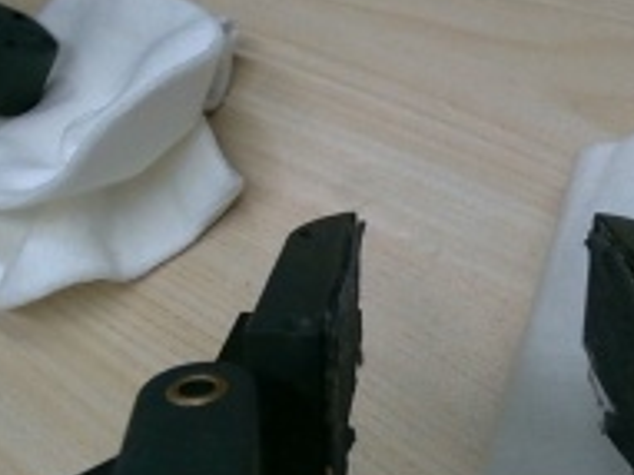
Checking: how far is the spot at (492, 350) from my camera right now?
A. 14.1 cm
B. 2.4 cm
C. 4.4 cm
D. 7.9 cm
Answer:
A
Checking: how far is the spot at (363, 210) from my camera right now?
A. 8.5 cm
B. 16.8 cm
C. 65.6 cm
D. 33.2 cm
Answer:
B
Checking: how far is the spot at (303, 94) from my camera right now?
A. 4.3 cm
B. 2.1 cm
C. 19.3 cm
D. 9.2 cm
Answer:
C
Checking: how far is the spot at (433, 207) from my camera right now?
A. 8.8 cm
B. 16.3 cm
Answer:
B
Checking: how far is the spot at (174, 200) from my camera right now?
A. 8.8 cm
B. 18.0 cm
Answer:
B
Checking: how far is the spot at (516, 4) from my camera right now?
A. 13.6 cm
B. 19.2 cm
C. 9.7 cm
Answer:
B
